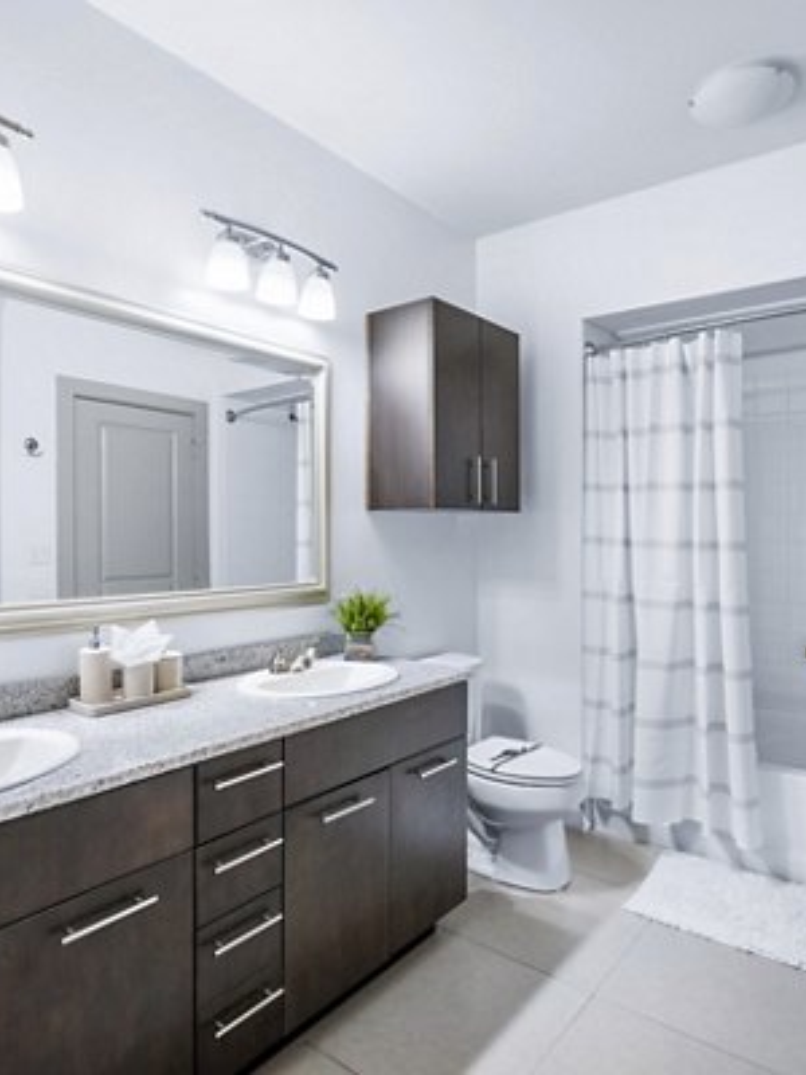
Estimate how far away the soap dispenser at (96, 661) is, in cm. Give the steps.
Edge pixels: (96, 626), (96, 705)
Actual size: about 19.2 cm
Size in pixels = 705 - 626 = 79 px
Focal length: about 690 px
Distance = focal length * actual size / size in pixels = 690 * 19.2 / 79 = 167.7 cm
